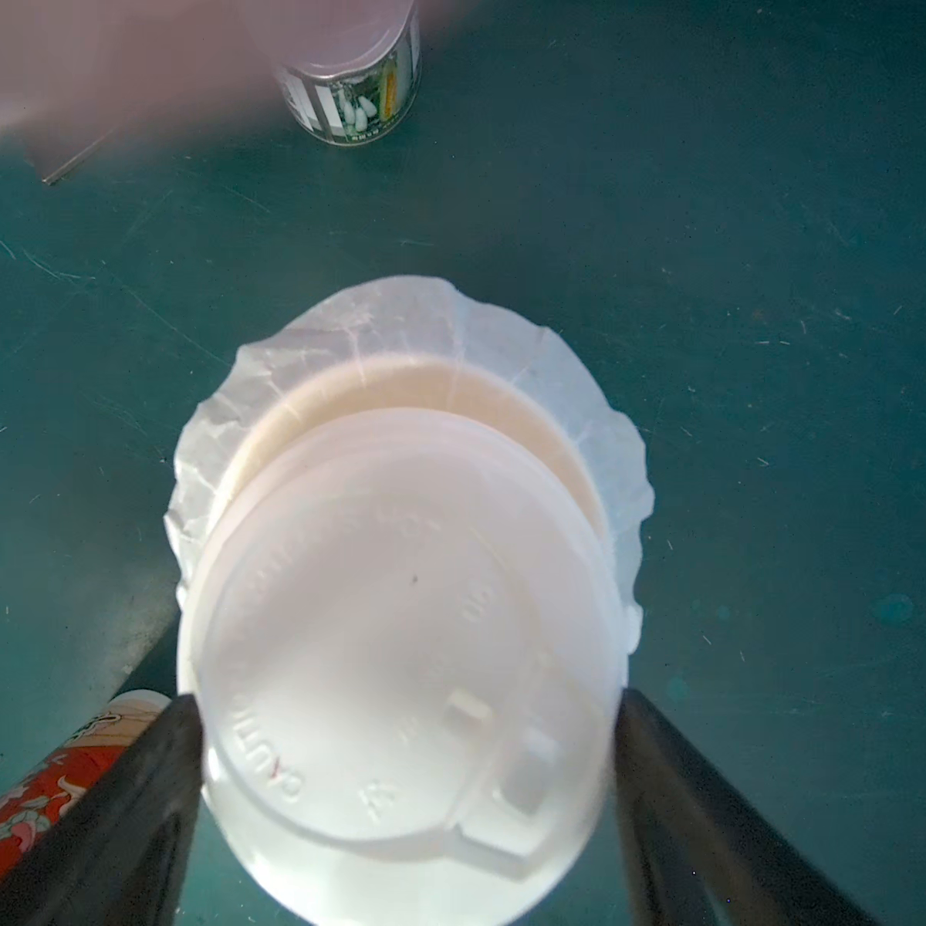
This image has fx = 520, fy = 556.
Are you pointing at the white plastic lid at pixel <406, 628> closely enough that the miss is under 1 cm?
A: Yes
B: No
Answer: B
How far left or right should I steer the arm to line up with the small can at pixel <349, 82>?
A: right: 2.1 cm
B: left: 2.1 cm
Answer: B
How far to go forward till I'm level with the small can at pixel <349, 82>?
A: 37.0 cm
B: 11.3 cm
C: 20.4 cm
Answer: C
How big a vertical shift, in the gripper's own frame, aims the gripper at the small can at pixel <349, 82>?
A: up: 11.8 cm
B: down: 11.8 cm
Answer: A
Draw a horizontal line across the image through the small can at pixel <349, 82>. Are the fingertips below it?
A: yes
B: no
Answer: A
